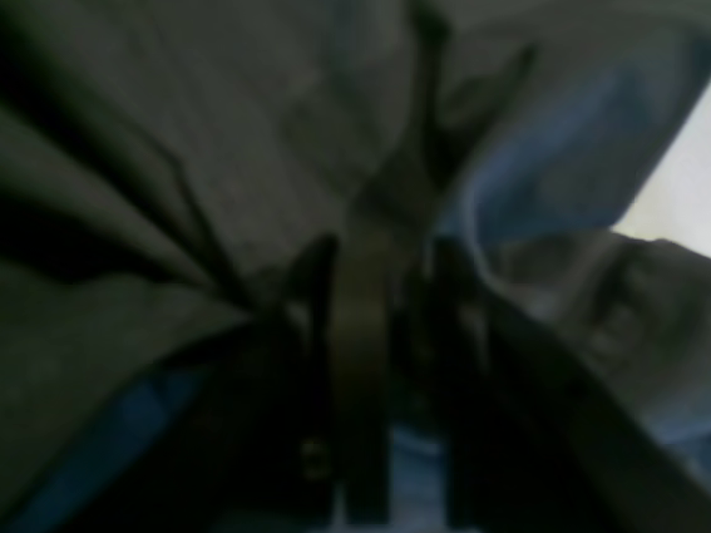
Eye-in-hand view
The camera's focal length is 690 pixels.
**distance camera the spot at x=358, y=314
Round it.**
0.09 m.

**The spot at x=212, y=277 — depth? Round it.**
0.12 m.

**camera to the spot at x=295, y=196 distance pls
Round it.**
0.12 m.

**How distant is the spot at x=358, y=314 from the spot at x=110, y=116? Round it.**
0.05 m.

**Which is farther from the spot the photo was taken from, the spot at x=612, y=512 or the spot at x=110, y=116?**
The spot at x=110, y=116.

